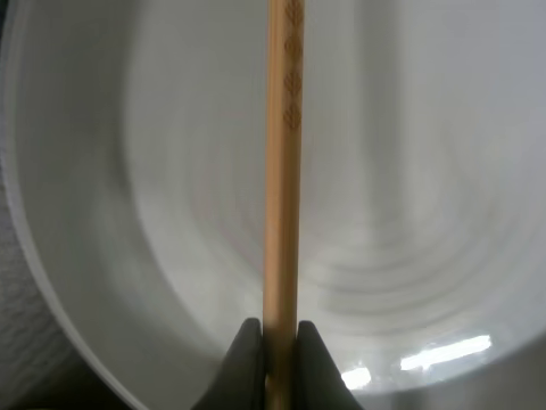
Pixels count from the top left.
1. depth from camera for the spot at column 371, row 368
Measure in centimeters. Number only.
11.9
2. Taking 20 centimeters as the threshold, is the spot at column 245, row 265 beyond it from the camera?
no
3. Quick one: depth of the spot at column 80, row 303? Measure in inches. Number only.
4.2
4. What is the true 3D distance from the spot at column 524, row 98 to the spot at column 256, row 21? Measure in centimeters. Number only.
7.5
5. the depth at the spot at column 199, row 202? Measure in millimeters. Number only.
113
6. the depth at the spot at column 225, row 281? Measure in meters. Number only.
0.117
